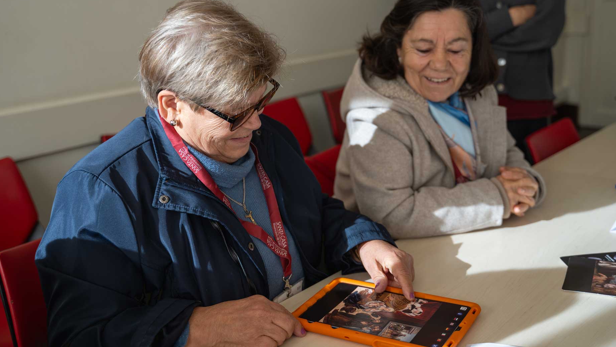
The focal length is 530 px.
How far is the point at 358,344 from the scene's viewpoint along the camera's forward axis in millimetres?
1146

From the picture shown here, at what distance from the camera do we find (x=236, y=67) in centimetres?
121

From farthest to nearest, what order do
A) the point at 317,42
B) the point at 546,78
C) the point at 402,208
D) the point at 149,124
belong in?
the point at 317,42
the point at 546,78
the point at 402,208
the point at 149,124

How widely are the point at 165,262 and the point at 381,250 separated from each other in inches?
22.9

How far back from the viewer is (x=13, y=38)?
2307 mm

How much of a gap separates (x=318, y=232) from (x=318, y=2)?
8.39 feet

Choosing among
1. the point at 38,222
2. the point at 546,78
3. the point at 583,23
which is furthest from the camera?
the point at 583,23

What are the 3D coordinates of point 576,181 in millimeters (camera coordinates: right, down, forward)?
(1058, 33, 2082)

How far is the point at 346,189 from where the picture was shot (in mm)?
2014

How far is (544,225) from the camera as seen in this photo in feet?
5.63

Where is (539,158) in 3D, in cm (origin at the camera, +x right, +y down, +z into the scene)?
(108, -7, 247)

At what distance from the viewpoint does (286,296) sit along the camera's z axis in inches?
57.4

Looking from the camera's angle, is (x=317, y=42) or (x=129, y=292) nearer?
(x=129, y=292)

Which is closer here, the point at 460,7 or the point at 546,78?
the point at 460,7

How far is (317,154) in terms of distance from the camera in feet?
7.35

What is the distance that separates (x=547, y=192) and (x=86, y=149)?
2.13 metres

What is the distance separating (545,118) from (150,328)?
2923 millimetres

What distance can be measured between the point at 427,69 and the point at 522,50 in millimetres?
1583

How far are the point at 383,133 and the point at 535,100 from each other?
1809 mm

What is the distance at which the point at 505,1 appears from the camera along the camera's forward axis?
10.4ft

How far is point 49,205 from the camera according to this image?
8.47 feet

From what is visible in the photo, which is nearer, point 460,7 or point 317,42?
point 460,7

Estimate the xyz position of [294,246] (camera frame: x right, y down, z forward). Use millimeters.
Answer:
(-39, 209, 1515)
